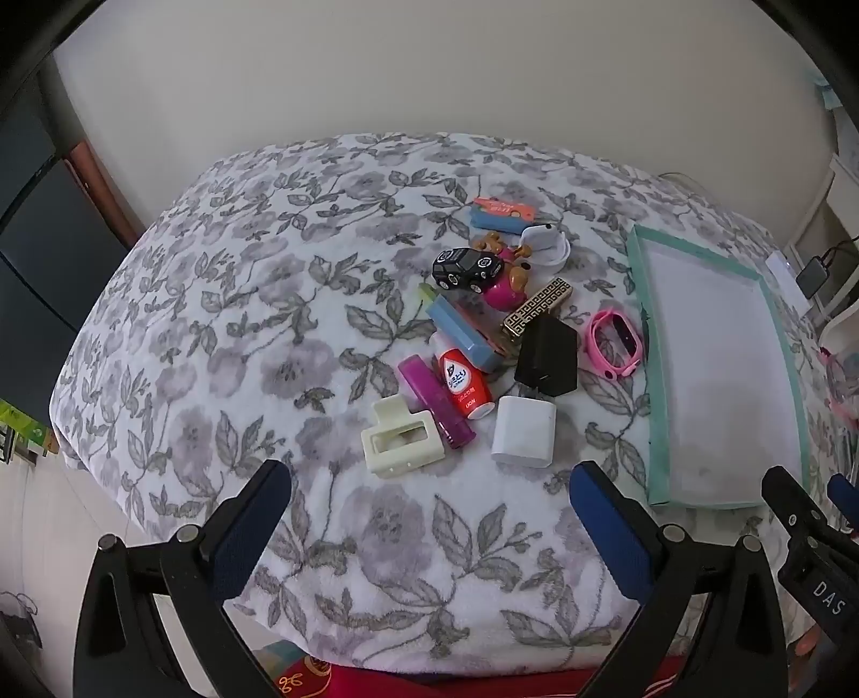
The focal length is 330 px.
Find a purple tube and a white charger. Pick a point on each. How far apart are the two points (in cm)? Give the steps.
Purple tube: pixel (428, 389), depth ≈ 24.7 cm
White charger: pixel (523, 440), depth ≈ 20.8 cm
Gap in the image plane ≈ 7.1 cm
Depth gap = 24.7 − 20.8 = 3.9 cm
Total distance = √(gap in the image plane² + depth gap²) = √(7.1² + 3.9²) = 8.1 cm
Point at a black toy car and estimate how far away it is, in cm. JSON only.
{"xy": [463, 267], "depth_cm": 26.3}
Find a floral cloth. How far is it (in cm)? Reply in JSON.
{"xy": [248, 333], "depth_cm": 29.9}
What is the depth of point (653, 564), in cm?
5.5
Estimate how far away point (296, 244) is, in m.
0.357
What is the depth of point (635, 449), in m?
0.219
